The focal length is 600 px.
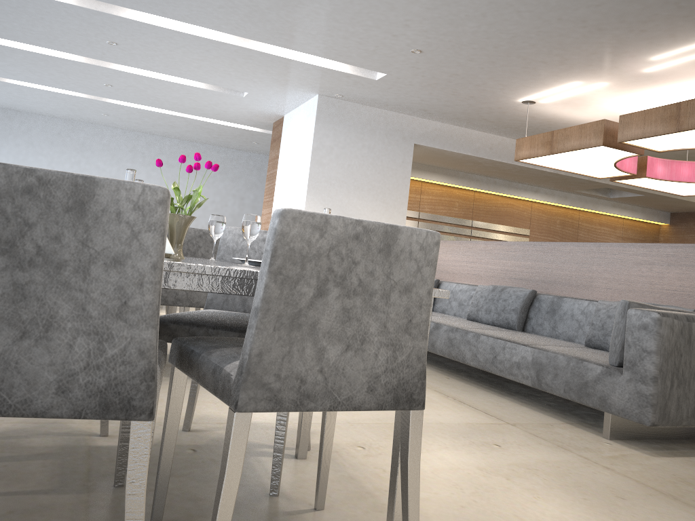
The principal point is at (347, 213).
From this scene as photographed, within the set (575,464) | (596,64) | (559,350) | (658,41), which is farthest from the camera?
(596,64)

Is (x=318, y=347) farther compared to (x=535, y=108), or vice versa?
(x=535, y=108)

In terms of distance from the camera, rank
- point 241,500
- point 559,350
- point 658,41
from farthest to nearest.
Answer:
point 658,41 → point 559,350 → point 241,500

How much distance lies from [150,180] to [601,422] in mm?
8657

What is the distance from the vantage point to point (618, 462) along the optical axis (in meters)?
2.42

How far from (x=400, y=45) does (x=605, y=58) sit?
1612mm

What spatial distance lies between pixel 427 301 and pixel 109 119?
9.11 meters

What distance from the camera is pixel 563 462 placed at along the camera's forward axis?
2.34 m

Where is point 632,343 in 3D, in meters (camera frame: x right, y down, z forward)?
(1.27, 0.58, 2.68)

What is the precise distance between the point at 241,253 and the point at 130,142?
869 centimetres

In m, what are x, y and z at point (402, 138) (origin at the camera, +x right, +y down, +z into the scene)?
(0.64, -0.87, 7.02)

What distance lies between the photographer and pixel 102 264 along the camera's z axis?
0.94 meters

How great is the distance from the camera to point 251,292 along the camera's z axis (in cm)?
130

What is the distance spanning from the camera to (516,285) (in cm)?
471

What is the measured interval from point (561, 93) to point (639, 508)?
4.42 meters

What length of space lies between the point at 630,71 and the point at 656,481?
3.64 m

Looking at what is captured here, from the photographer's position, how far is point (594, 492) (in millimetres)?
2034

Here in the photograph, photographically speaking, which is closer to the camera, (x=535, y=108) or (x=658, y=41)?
(x=658, y=41)

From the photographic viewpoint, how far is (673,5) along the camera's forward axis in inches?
147

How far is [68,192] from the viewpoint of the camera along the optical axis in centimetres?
92

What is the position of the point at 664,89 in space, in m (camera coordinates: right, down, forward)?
(2.76, -1.08, 5.23)

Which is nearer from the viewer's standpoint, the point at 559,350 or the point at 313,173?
the point at 559,350

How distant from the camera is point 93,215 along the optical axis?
93 centimetres
